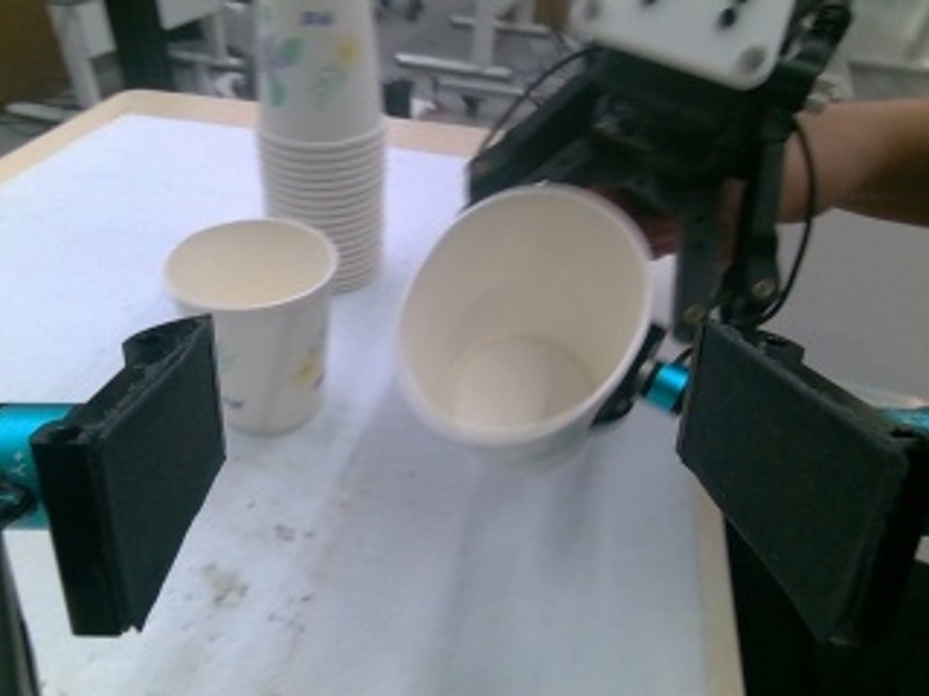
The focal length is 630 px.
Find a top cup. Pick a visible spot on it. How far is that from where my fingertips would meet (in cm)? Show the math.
Where the fingertips would meet: pixel (448, 389), depth ≈ 11.4 cm
Top cup: pixel (320, 85), depth ≈ 30.9 cm
Ahead = object depth - fingertip depth = 30.9 - 11.4 = 19.5 cm
Right of the fingertips ≈ -4.6 cm
Down from the fingertips ≈ -13.6 cm
Straight-line distance = √(ahead² + right² + down²) = √(19.5² + (-4.6)² + (-13.6)²) = 24.2 cm
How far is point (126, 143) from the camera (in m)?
0.552
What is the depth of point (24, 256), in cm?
41.3
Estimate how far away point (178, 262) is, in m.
0.271
